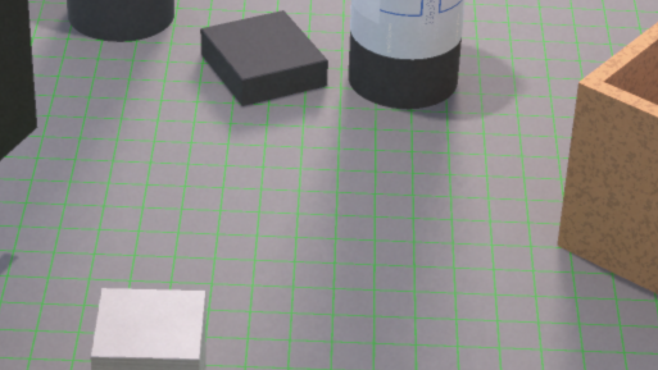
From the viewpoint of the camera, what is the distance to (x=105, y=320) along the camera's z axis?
39.72 inches

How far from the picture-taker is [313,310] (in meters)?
1.108

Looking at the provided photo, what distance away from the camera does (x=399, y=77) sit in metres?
1.266

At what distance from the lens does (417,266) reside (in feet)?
3.751

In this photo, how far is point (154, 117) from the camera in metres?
1.263

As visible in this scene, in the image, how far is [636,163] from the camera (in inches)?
43.03

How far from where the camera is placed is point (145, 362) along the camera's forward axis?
98.8cm
